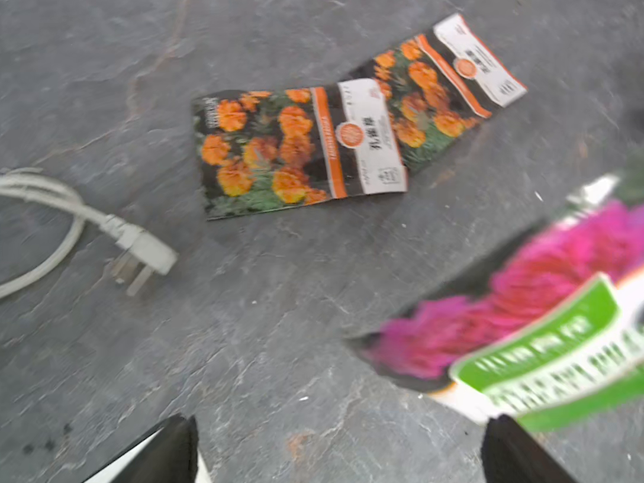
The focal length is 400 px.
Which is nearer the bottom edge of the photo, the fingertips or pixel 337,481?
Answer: Pixel 337,481.
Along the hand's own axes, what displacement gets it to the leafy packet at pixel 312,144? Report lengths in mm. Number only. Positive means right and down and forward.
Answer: -22, 25, 267
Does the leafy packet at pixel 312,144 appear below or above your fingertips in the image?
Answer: Above.
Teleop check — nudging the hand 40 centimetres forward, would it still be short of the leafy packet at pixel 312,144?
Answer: No.
